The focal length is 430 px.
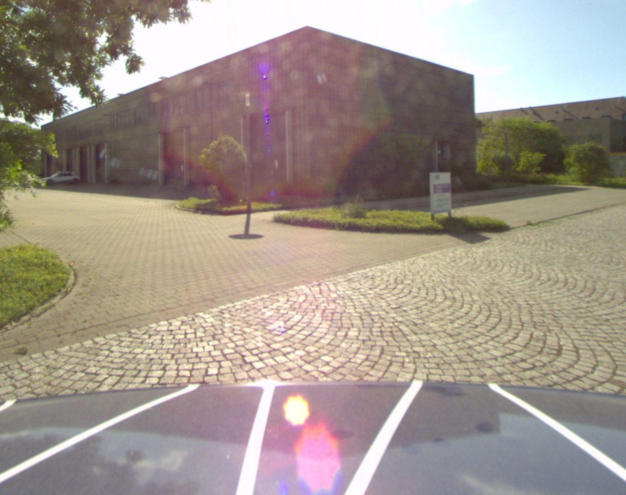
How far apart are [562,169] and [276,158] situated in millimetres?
31455

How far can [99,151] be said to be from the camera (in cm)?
5242

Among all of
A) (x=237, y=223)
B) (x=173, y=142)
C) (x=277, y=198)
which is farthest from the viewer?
(x=173, y=142)

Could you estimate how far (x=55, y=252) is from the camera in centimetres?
819

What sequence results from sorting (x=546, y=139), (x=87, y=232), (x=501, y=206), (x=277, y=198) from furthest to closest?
(x=546, y=139), (x=277, y=198), (x=501, y=206), (x=87, y=232)

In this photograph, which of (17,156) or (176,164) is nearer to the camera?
(17,156)

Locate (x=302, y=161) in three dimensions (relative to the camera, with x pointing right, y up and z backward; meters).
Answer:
(-0.81, 5.95, -29.69)

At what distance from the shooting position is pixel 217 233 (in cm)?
1086

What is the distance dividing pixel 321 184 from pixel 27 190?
63.4 feet

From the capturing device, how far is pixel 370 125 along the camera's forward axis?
1198 inches

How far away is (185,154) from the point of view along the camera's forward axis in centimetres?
3799

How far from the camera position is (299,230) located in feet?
37.5

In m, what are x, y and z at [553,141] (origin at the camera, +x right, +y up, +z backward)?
(25.92, 11.68, -48.65)

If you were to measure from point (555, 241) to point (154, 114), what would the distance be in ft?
129

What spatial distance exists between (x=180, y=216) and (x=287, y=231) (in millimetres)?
5027

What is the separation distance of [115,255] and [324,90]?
21792mm

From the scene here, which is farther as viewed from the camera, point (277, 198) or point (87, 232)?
point (277, 198)

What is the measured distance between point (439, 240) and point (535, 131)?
42.9 meters

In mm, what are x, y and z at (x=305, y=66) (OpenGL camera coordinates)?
(-472, 11274, -25713)

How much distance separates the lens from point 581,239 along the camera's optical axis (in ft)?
33.5

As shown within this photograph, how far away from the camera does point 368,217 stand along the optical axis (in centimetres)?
1219

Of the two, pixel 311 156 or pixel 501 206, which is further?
pixel 311 156

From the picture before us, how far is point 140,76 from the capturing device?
4944 millimetres
